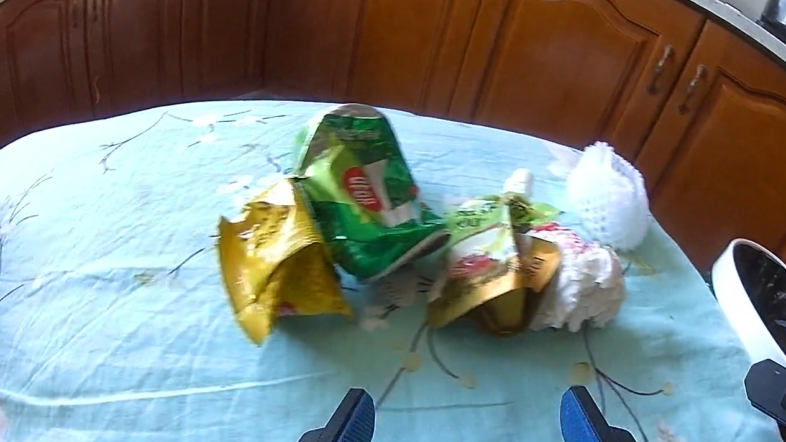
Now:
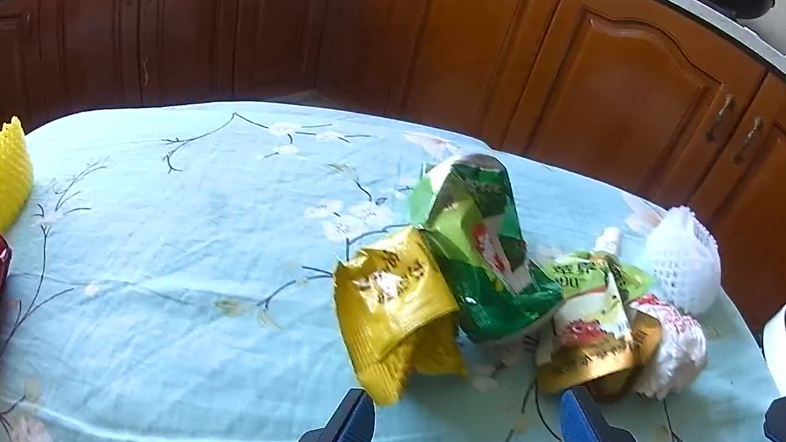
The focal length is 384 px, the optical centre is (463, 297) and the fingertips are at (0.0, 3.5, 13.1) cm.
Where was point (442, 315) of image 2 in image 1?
[303, 247]
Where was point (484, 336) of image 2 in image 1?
[364, 274]
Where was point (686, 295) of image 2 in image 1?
[610, 229]
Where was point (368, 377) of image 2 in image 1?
[245, 318]
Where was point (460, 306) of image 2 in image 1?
[329, 242]
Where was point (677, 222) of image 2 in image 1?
[595, 158]
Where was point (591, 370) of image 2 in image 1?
[476, 297]
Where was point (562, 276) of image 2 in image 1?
[463, 218]
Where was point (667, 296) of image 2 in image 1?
[589, 233]
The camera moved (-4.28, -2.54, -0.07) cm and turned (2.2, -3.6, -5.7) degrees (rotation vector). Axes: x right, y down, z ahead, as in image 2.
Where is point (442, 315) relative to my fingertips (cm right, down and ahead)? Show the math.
Same point in image 1: (303, 247)
Lens distortion: too large to triangulate
Depth ≈ 14.4 cm
Right of the camera = (x − centre x) × depth ÷ focal length = (442 − 463) × 14.4 ÷ 384 = -0.8 cm
Down from the camera = (y − centre y) × depth ÷ focal length = (315 − 297) × 14.4 ÷ 384 = 0.7 cm
From the fingertips = (right, down, depth) − fingertips = (-0.8, 0.7, 14.4) − (0.0, 3.5, 13.1) = (-0.8, -2.8, 1.3) cm
Would the fingertips close on that exact spot? no
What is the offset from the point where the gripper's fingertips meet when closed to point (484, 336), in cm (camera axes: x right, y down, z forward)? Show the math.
Same point in image 1: (364, 274)
Lens distortion: small
Corrected for the turn = (364, 274) rotated by (-2.2, 3.6, 5.7) degrees = (391, 281)
Disparity in x = 391 − 484 = -93 px
Pixels from centre = 391 − 463 = -72 px
Depth = (focal length × move right − pixels from centre × move ahead) ÷ disparity = (384 × (-4.28) − (-72) × (-0.07)) ÷ (-93) = (-1643.52 − 5.04) ÷ (-93) = -1648.56 ÷ (-93) = 17.7 cm
Right of the camera = (x − centre x) × depth ÷ focal length = (484 − 463) × 17.7 ÷ 384 = 1.0 cm
Down from the camera = (y − centre y) × depth ÷ focal length = (336 − 297) × 17.7 ÷ 384 = 1.8 cm
From the fingertips = (right, down, depth) − fingertips = (1.0, 1.8, 17.7) − (0.0, 3.5, 13.1) = (1.0, -1.7, 4.6) cm
Would the fingertips close on that exact spot? no
